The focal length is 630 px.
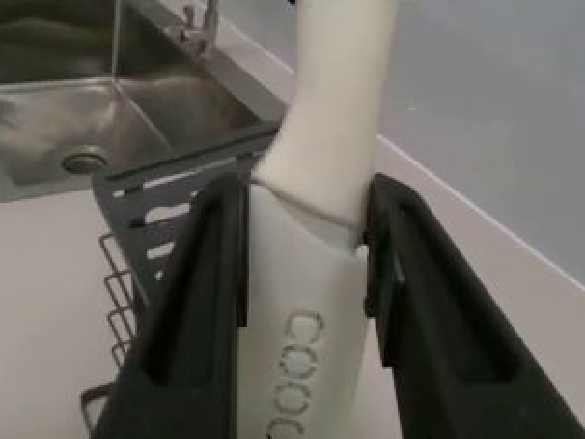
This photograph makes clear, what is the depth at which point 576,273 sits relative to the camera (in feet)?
2.316

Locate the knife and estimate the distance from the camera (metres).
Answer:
[313, 153], 0.104 metres

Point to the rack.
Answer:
(149, 231)

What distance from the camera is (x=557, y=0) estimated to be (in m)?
0.662

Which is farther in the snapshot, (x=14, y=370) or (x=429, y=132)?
(x=429, y=132)

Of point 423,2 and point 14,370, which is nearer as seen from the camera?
point 14,370

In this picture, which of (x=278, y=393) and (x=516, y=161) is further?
(x=516, y=161)

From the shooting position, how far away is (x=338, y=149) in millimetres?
103

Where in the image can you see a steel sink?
(66, 76)

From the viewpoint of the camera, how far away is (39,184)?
25.87 inches

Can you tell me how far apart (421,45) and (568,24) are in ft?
0.692

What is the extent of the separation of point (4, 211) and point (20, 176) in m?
0.077

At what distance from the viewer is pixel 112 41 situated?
1.098 meters

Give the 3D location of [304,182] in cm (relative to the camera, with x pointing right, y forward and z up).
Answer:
(0.2, 10.4, 0.6)

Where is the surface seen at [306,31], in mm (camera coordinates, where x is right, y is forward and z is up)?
(2, 103, 30)

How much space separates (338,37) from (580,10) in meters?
0.639

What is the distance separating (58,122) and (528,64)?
61.7cm

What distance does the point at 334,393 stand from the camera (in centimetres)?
12.0

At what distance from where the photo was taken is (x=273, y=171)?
0.106 metres

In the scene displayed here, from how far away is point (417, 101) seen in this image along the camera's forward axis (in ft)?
2.829
